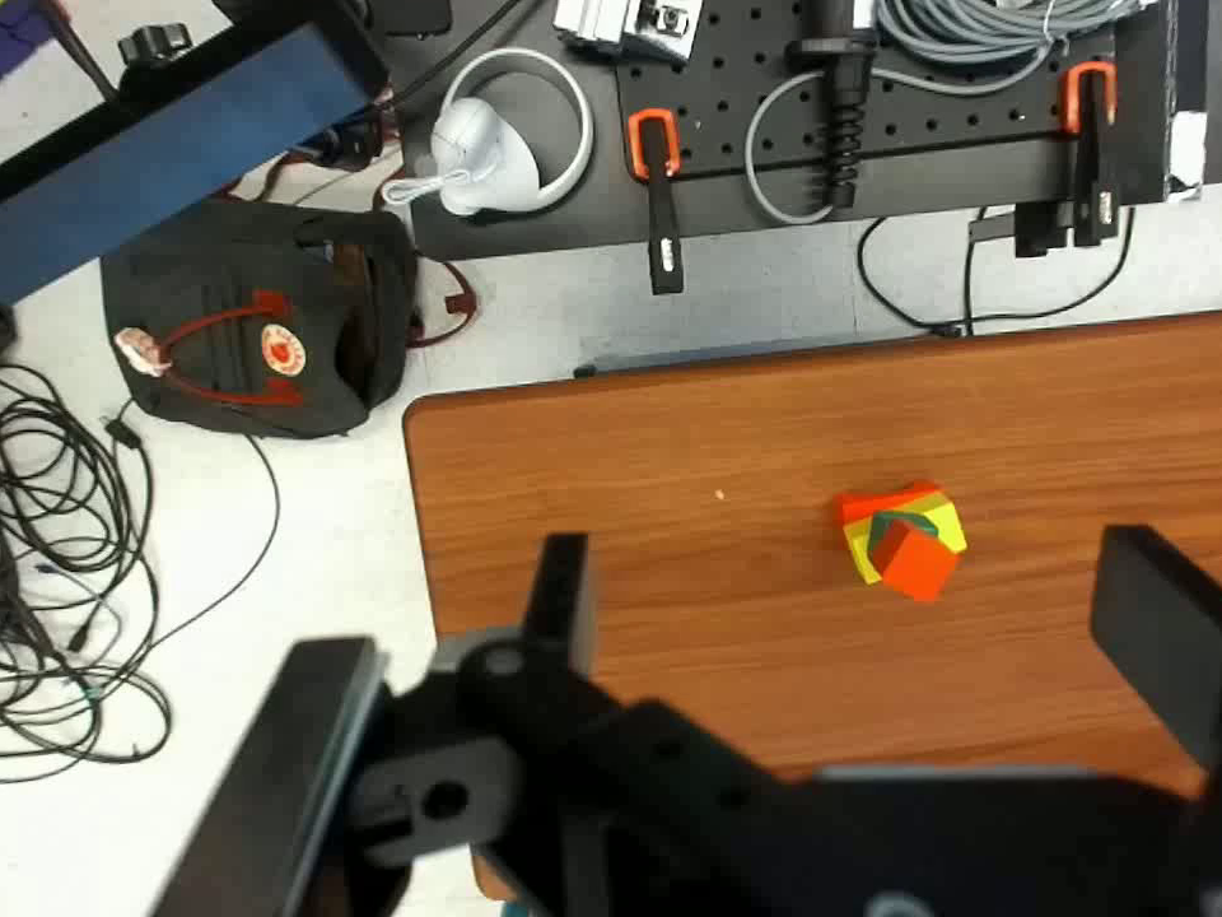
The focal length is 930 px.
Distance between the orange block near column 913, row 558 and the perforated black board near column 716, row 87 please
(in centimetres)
30.8

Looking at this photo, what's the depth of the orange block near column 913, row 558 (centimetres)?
51.7

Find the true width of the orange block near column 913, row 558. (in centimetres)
4.4

